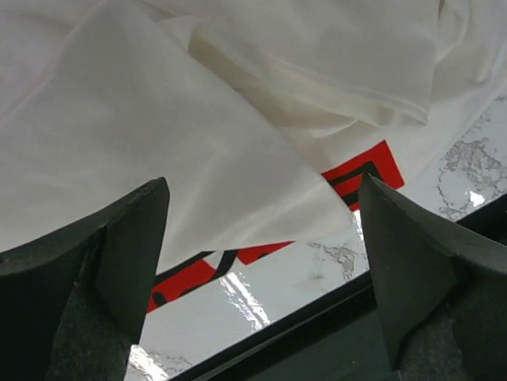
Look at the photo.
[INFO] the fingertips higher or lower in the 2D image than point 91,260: higher
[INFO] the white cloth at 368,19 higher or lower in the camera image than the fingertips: higher
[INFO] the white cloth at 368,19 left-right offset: right: 2.1 in
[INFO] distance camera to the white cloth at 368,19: 7.6 in
